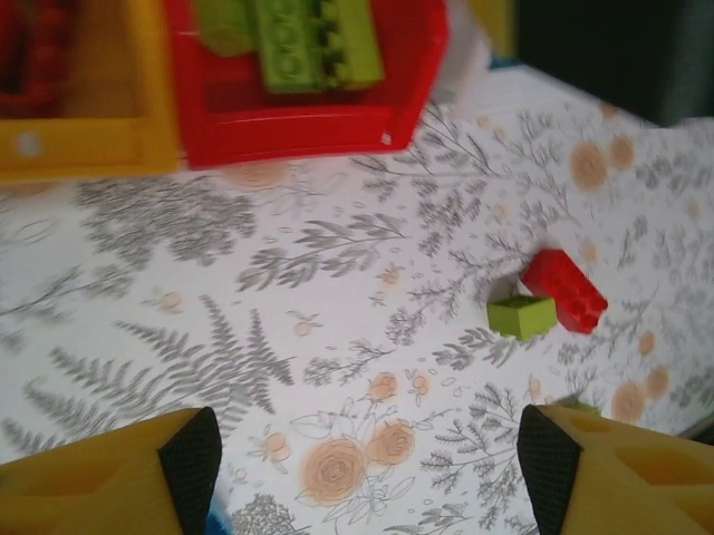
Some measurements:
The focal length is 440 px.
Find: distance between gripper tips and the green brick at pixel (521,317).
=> The green brick at pixel (521,317) is 0.209 m away.
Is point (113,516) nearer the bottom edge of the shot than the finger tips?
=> Yes.
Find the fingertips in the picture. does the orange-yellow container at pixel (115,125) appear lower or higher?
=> In the picture, the orange-yellow container at pixel (115,125) appears higher than the fingertips.
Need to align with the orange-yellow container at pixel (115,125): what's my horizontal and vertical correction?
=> About 0.102 m to the left and 0.048 m up.
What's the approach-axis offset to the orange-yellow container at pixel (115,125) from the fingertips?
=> Approximately 0.113 m.
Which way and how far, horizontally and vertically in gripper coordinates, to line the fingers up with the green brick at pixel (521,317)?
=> The in-plane displacement from the gripper axis to the green brick at pixel (521,317) amounts to 0.100 m to the right and 0.077 m down.
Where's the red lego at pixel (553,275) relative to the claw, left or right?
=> Hmm, right.
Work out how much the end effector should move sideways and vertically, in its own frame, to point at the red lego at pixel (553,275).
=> In the gripper's own frame, pointing the fingers straight at the red lego at pixel (553,275) calls for a shift of 0.132 m to the right and 0.065 m down.
